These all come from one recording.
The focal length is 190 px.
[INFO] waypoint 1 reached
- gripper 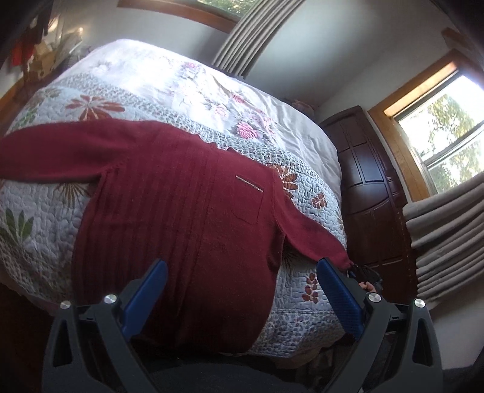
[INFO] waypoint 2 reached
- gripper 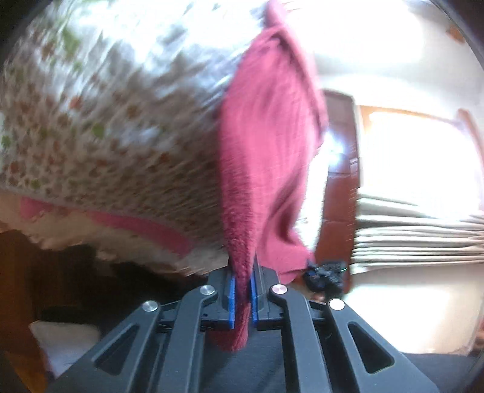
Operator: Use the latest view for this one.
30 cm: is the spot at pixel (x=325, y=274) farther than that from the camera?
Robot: yes
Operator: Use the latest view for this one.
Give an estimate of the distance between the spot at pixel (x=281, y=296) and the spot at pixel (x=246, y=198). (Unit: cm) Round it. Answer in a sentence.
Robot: The estimated distance from the spot at pixel (x=246, y=198) to the spot at pixel (x=281, y=296) is 5 cm.
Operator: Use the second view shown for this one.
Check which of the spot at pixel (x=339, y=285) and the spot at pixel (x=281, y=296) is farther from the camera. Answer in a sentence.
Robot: Between the spot at pixel (x=339, y=285) and the spot at pixel (x=281, y=296), the greater distance from the camera belongs to the spot at pixel (x=339, y=285).
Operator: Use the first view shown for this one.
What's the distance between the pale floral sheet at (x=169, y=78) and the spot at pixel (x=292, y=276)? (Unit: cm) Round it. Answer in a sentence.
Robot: The distance of the pale floral sheet at (x=169, y=78) from the spot at pixel (x=292, y=276) is about 148 cm.
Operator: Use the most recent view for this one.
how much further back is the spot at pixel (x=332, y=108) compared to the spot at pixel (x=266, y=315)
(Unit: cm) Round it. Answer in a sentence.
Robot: The extra depth of the spot at pixel (x=332, y=108) over the spot at pixel (x=266, y=315) is 139 cm.
